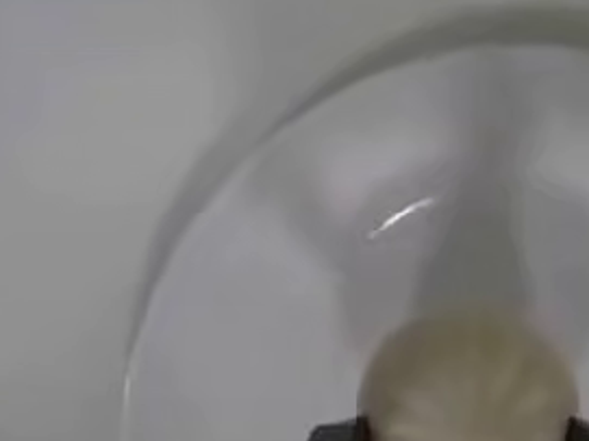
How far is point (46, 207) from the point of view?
30.9 cm

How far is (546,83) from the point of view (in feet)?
0.878

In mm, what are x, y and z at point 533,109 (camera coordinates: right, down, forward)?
(94, -44, 272)

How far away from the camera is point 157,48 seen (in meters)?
0.304

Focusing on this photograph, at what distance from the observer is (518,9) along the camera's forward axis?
11.35 inches

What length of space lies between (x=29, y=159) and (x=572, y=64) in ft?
0.715

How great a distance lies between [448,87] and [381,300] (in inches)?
3.54

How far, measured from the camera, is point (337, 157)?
28.2 centimetres

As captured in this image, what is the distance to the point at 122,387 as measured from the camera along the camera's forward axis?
12.08 inches

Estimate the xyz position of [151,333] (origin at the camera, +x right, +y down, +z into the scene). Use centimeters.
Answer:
(-5.3, 4.4, 28.8)

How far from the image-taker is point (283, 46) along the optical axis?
29.9cm

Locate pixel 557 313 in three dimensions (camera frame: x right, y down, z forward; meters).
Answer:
(0.111, 0.039, 0.286)

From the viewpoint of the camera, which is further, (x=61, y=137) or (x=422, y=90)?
(x=61, y=137)

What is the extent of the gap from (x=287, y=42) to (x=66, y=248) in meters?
0.122

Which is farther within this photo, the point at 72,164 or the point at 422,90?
the point at 72,164

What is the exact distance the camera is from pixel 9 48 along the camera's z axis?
1.016 feet

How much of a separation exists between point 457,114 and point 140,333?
0.149 metres

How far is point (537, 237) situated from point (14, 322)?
0.216 meters

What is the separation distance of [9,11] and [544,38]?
0.213 meters

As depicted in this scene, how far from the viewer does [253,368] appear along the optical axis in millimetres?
294
